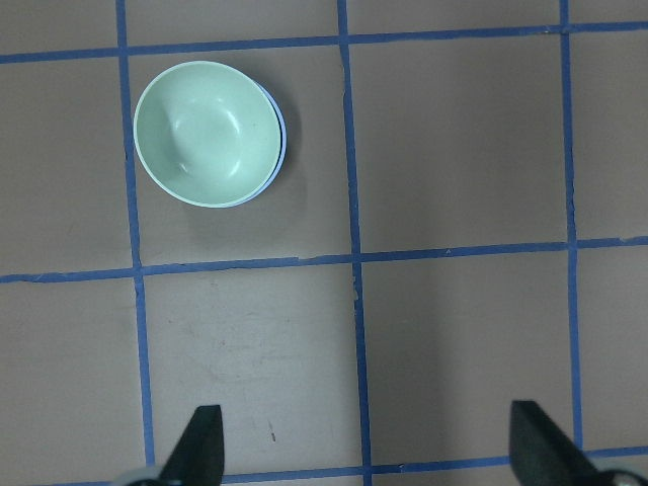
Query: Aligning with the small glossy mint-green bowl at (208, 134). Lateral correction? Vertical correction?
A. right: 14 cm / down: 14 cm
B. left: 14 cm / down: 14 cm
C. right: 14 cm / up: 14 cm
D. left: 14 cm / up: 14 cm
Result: D
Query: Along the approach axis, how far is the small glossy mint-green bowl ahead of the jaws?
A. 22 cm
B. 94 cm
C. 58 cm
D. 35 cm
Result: D
